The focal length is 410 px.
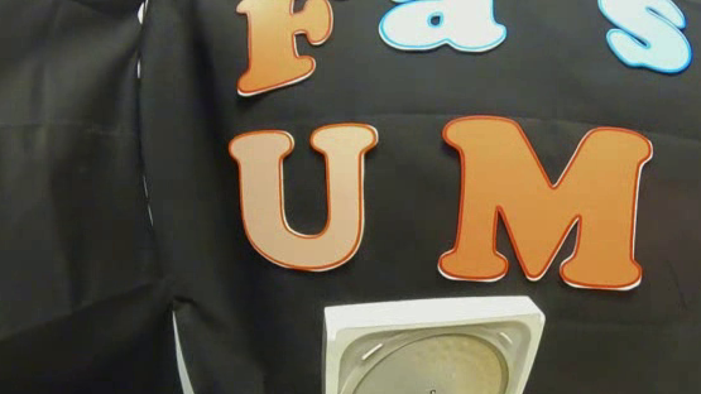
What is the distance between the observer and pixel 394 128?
2.348ft

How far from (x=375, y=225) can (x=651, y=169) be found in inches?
20.03

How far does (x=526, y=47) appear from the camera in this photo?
2.083ft

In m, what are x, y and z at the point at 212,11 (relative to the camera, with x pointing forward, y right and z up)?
(0.895, -0.347, 0.553)

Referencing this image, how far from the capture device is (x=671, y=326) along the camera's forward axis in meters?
0.515

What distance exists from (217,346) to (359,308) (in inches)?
28.44

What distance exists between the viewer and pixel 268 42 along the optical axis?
2.709 feet

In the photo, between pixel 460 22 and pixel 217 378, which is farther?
pixel 217 378

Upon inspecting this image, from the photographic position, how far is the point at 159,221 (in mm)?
890

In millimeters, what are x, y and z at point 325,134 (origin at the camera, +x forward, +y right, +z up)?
(762, -48, 137)

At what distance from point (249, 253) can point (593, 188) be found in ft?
2.320

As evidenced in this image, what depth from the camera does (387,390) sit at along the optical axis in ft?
1.189

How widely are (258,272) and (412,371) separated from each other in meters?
0.564

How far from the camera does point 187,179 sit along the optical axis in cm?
89.6

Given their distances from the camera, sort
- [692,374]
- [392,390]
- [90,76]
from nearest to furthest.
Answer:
[392,390] < [692,374] < [90,76]

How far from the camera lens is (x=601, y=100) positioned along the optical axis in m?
0.585

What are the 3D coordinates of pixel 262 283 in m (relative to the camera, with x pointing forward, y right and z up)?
(0.854, -0.197, -0.211)

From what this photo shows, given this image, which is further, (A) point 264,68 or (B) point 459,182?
(A) point 264,68

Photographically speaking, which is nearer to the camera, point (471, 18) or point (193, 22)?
point (471, 18)

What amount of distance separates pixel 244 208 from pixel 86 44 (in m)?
0.602

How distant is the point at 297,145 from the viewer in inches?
31.19

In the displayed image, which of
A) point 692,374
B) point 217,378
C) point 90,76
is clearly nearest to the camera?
point 692,374

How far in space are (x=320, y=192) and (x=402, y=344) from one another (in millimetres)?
467
